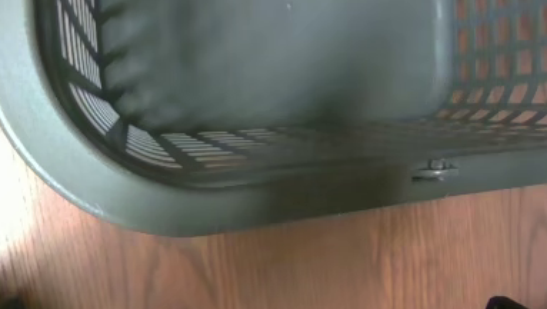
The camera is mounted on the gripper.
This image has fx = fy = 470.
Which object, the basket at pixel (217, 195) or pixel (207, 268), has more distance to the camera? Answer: That's pixel (207, 268).
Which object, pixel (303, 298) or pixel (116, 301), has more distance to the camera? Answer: That's pixel (303, 298).
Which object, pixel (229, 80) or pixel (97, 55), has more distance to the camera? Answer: That's pixel (229, 80).
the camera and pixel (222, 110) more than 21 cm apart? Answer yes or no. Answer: yes
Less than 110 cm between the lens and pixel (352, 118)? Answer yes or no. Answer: yes
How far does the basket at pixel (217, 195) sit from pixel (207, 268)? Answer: Somewhere around 29.9 cm.
